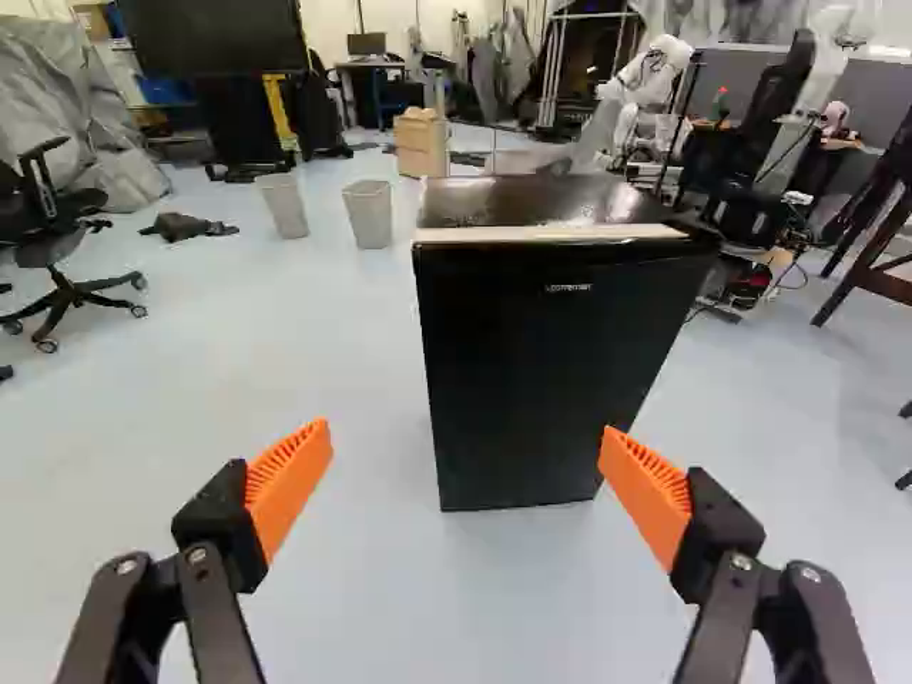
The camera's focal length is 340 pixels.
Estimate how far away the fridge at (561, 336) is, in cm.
59.5
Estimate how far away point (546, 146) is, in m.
4.882
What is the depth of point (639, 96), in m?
2.107
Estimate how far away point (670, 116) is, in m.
2.236
